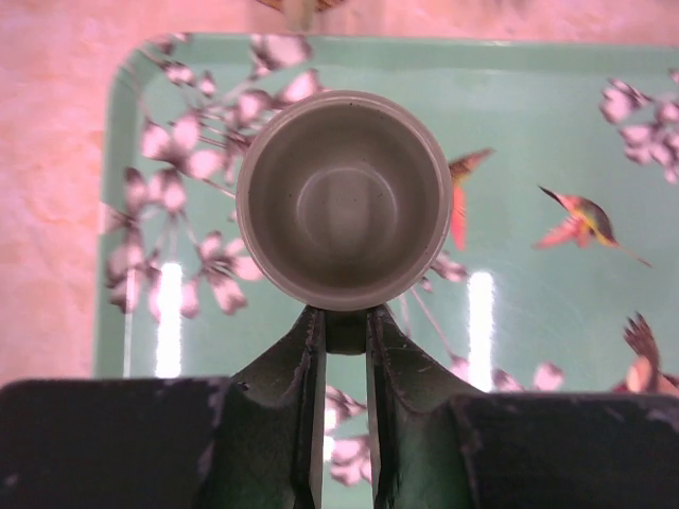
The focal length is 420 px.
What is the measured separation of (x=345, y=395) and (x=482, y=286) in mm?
107

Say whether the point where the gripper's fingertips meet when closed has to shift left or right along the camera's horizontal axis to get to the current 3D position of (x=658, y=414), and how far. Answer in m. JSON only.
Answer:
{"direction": "right", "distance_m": 0.024}

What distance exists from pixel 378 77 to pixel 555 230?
0.149m

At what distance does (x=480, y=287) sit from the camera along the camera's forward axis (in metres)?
0.257

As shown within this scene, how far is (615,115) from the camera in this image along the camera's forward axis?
266 millimetres

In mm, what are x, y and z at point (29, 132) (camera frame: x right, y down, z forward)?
(-204, -80, 265)

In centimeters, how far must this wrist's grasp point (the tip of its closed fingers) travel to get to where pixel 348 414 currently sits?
12.8

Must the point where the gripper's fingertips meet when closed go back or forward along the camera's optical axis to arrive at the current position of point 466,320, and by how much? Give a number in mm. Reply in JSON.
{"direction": "forward", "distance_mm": 106}

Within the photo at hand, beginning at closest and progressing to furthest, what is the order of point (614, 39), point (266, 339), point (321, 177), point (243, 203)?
point (243, 203)
point (321, 177)
point (266, 339)
point (614, 39)

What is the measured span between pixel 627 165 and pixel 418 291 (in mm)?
158

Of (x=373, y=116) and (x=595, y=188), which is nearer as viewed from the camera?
(x=373, y=116)

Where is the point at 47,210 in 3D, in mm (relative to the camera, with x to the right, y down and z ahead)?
(-190, -29, 261)

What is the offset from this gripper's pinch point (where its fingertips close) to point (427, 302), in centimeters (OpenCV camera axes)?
(5.0, 1.0, 10.6)

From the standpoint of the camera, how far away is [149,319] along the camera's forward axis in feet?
0.834

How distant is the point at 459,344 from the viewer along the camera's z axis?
0.834 feet

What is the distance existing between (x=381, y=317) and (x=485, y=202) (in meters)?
0.170

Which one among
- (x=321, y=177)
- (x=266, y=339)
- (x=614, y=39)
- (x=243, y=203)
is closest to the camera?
(x=243, y=203)

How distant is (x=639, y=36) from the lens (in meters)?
0.274

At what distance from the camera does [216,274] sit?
0.840 ft

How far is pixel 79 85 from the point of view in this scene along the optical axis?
26.7 centimetres

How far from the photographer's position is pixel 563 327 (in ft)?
0.840

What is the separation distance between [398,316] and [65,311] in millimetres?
208

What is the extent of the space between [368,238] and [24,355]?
247 mm

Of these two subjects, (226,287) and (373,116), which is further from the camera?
(226,287)

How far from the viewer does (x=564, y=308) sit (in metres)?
0.257

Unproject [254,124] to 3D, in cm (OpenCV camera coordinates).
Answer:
(-5.8, -8.3, 26.3)

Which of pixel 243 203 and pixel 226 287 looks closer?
pixel 243 203
